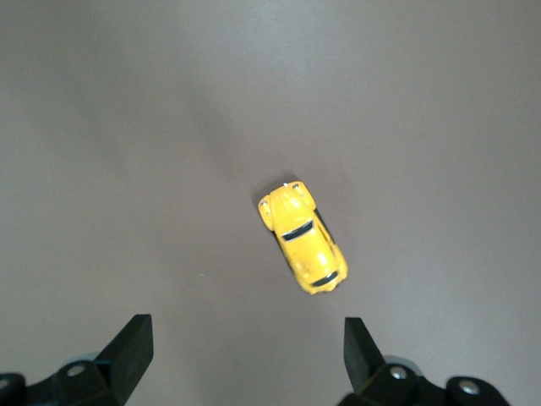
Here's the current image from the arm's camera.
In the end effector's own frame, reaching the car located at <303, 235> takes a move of 37mm right, 21mm up and 112mm forward.
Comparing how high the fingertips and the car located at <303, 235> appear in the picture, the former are lower.
